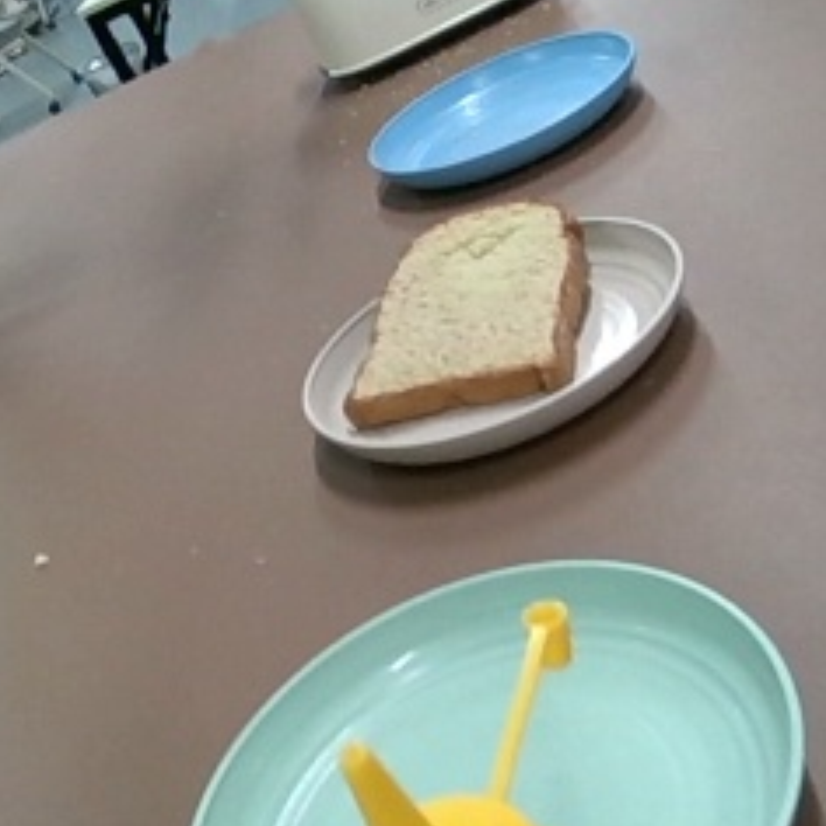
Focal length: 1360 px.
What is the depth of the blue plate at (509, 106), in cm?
93.3
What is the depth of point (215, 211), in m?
1.122
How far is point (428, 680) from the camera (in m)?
0.487
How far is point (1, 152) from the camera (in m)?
1.785
